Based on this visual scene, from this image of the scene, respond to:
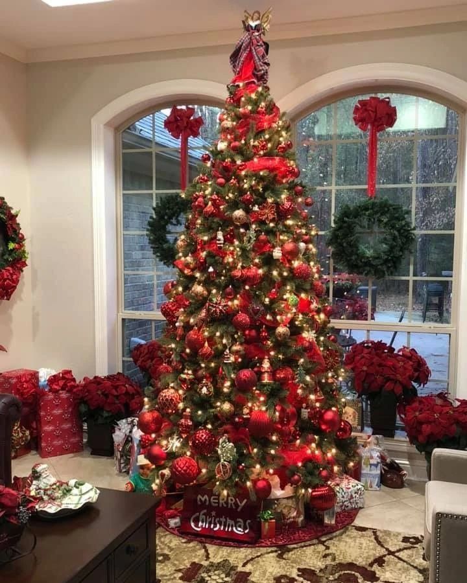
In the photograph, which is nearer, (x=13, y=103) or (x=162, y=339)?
(x=162, y=339)

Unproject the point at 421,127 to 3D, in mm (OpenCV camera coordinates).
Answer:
(1291, -1126, 3814)

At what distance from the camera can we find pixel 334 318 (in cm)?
404

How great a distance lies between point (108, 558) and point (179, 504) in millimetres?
1262

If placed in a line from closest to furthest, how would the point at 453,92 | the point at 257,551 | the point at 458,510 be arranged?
1. the point at 458,510
2. the point at 257,551
3. the point at 453,92

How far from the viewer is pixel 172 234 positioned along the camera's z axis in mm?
4258

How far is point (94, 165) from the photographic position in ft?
13.9

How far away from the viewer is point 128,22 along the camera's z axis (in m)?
3.70

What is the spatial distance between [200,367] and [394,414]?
1.54m

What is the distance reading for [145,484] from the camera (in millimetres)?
3199

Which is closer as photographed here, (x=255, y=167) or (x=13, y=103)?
(x=255, y=167)

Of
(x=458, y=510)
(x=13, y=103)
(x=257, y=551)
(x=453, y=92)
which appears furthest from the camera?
(x=13, y=103)

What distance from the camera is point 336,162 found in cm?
397

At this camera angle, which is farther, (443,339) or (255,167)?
(443,339)

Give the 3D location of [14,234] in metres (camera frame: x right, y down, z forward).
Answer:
(-1.60, -0.41, 4.06)

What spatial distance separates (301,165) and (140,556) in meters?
2.84

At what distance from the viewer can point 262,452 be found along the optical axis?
113 inches

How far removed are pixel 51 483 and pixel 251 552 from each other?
1.12 m

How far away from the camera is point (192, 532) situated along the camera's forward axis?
2.92 meters

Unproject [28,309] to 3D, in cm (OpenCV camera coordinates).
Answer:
(-164, 15, 445)

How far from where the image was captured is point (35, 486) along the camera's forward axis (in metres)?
2.17

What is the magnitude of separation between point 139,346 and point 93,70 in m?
2.11

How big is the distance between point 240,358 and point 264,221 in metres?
0.74
